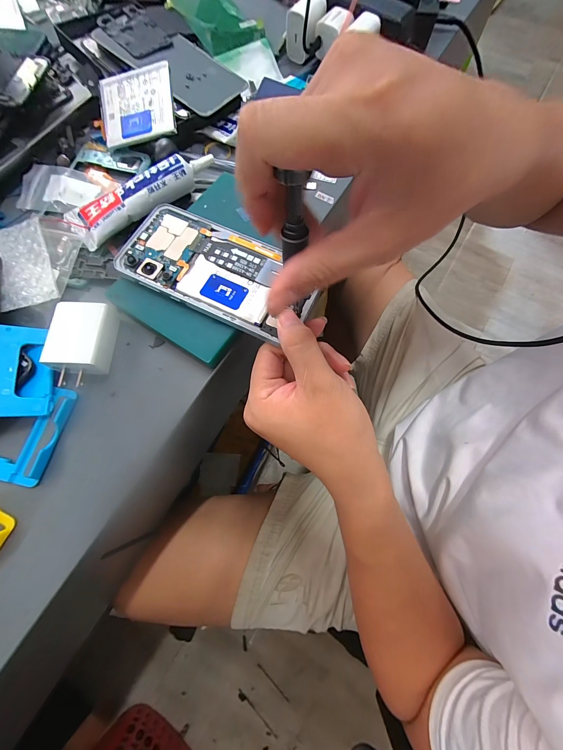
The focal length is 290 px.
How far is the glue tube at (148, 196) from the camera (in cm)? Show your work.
Edges: (82, 236), (212, 155)
Real span parallel to the image plane ≈ 13.7 cm
Span in pixels = √((212 - 82)² + (236 - 155)²) = 153 px
Distance = focal length × real span / span in pixels = 290 × 13.7 / 153 = 26.0 cm
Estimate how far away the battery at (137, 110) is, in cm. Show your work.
Edges: (100, 112), (172, 96)
Real span parallel to the image plane ≈ 7.2 cm
Span in pixels = √((172 - 100)² + (112 - 96)²) = 74 px
Distance = focal length × real span / span in pixels = 290 × 7.2 / 74 = 28.2 cm
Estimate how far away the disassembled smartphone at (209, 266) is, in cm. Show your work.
Edges: (114, 259), (277, 333)
Real span parallel to the image plane ≈ 14.5 cm
Span in pixels = √((277 - 114)² + (333 - 259)²) = 179 px
Distance = focal length × real span / span in pixels = 290 × 14.5 / 179 = 23.5 cm
